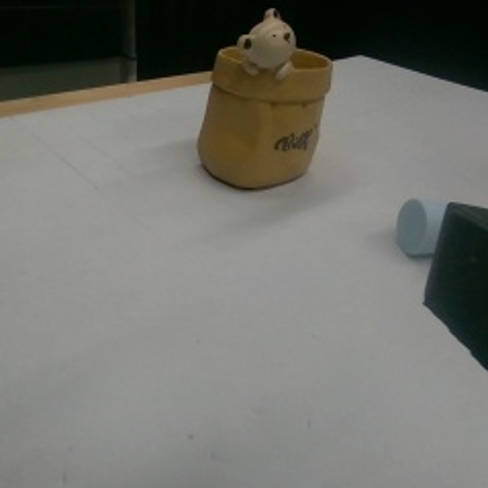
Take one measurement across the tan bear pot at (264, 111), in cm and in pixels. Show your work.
Actual span ≈ 7.2 cm
Edge pixels: (248, 187), (273, 71)
Apparent span = sqrt((273 - 248)^2 + (187 - 71)^2) = 119 px
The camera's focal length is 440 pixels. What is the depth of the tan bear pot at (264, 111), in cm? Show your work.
Distance = focal length * actual span / apparent span = 440 * 7.2 / 119 = 26.6 cm
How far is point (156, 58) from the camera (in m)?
1.833
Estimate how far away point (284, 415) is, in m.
0.159
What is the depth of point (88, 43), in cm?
169.2
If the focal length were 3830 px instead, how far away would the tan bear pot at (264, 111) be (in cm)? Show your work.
Distance = focal length * actual span / apparent span = 3830 * 7.2 / 119 = 231.7 cm
